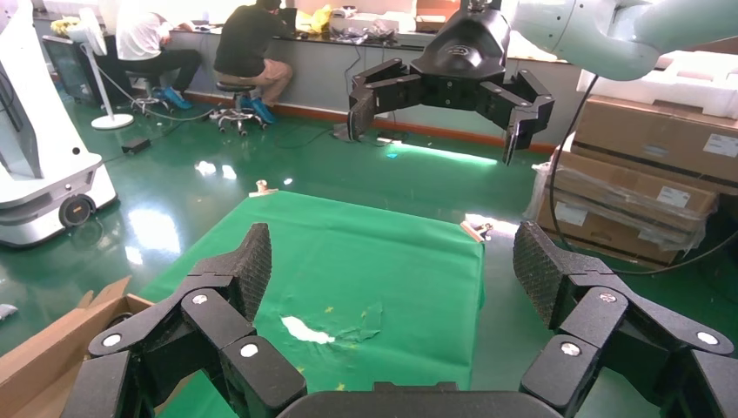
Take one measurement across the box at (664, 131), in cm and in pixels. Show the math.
Real span ≈ 29.6 cm
Endpoints: (653, 174), (671, 105)
Apparent span = √((671 − 653)² + (174 − 105)²) = 71 px
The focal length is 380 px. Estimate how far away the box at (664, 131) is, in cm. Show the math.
Distance from the camera = focal length × real span ÷ apparent span = 380 × 29.6 ÷ 71 = 158.4 cm
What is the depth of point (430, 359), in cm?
59.1
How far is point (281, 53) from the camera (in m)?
3.449
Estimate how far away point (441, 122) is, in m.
3.296
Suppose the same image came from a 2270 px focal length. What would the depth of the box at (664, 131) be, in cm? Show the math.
Distance from the camera = focal length × real span ÷ apparent span = 2270 × 29.6 ÷ 71 = 946.4 cm
